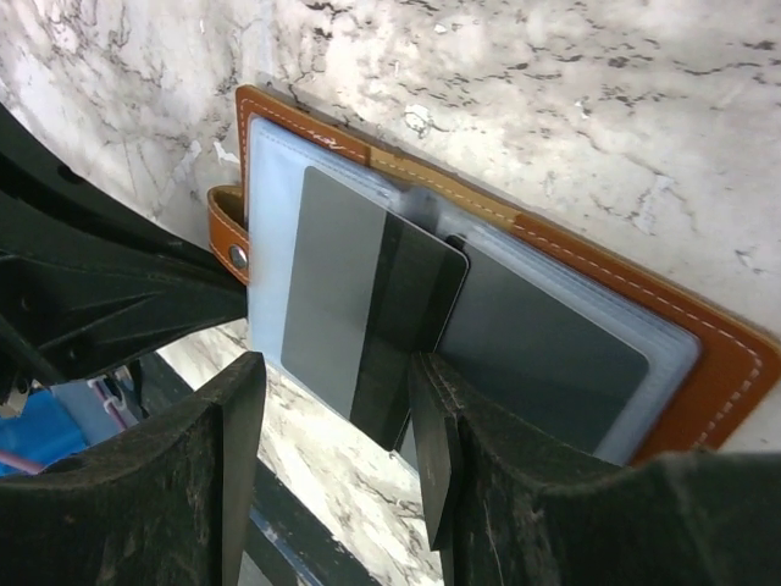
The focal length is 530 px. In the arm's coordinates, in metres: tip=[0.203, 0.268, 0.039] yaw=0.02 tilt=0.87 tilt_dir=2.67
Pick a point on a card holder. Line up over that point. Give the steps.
Card holder: at (735, 372)
Where the gripper would land: (378, 339)
Error right in the image ≈ 0.084 m
Error up in the image ≈ 0.029 m (measured in the arm's xy plane; from this camera angle, the point appears below the landing spot)
Image right, in the arm's axes = (cos(yaw), sin(yaw)) = (cos(0.02), sin(0.02)) = (1.000, 0.020)
Image up, in the arm's axes = (-sin(yaw), cos(yaw)) = (-0.020, 1.000)
Move = error right · image right + error up · image up = 0.084 · (1.000, 0.020) + 0.029 · (-0.020, 1.000) = (0.083, 0.031) m
Goal = tip + move = (0.203, 0.268) + (0.083, 0.031) = (0.286, 0.299) m
Length of the move = √(0.083² + 0.031²) = 0.089 m
Already lined up (within 0.02 m)? 0.089 ≥ 0.02, so no
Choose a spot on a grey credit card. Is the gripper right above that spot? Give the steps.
Grey credit card: at (380, 274)
Where the gripper would land: (378, 339)
Error right in the image ≈ 0.000 m
Error up in the image ≈ 0.022 m
Image right, in the arm's axes = (cos(yaw), sin(yaw)) = (cos(0.02), sin(0.02)) = (1.000, 0.020)
Image up, in the arm's axes = (-sin(yaw), cos(yaw)) = (-0.020, 1.000)
Move = error right · image right + error up · image up = 0.000 · (1.000, 0.020) + 0.022 · (-0.020, 1.000) = (0.000, 0.022) m
Goal = tip + move = (0.203, 0.268) + (0.000, 0.022) = (0.203, 0.290) m
Length of the move = √(0.000² + 0.022²) = 0.022 m
Lined up (within 0.02 m)? 0.022 ≥ 0.02, so no
